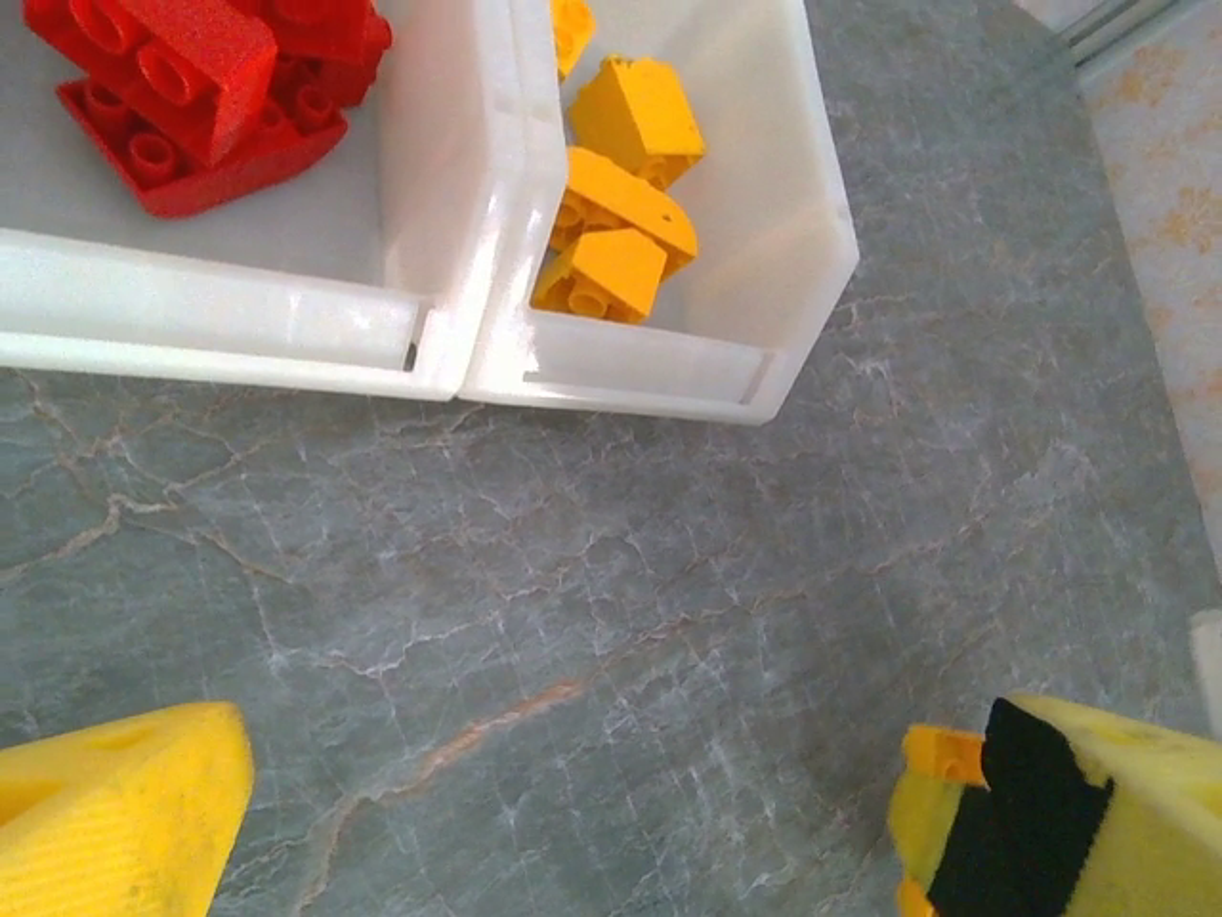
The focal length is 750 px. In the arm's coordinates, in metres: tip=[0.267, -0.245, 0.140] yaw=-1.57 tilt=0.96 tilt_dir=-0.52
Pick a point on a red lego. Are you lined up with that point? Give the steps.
Red lego: pixel (188, 62)
Going straight down, the gripper lands at: (331, 730)
Gap right in the picture ≈ -0.062 m
Gap up in the picture ≈ 0.140 m
Picture right, in the arm's axes = (cos(yaw), sin(yaw)) = (cos(-1.57), sin(-1.57)) = (0.001, -1.000)
Picture up, in the arm's axes = (-sin(yaw), cos(yaw)) = (1.000, 0.001)
Move = gap right × picture right + gap up × picture up = -0.062 × (0.001, -1.000) + 0.140 × (1.000, 0.001) = (0.140, 0.062) m
New position = tip + move = (0.267, -0.245) + (0.140, 0.062) = (0.407, -0.183) m
Distance to move = √(0.140² + 0.062²) = 0.153 m
Lined up (within 0.02 m)? 0.153 ≥ 0.02, so no
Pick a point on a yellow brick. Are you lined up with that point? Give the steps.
Yellow brick: pixel (634, 115)
Going straight down, the gripper lands at: (331, 730)
Gap right in the picture ≈ 0.072 m
Gap up in the picture ≈ 0.206 m
Picture right, in the arm's axes = (cos(yaw), sin(yaw)) = (cos(-1.57), sin(-1.57)) = (0.001, -1.000)
Picture up, in the arm's axes = (-sin(yaw), cos(yaw)) = (1.000, 0.001)
Move = gap right × picture right + gap up × picture up = 0.072 × (0.001, -1.000) + 0.206 × (1.000, 0.001) = (0.206, -0.072) m
New position = tip + move = (0.267, -0.245) + (0.206, -0.072) = (0.473, -0.317) m
Distance to move = √(0.206² + (-0.072)²) = 0.218 m
Lined up (within 0.02 m)? 0.218 ≥ 0.02, so no
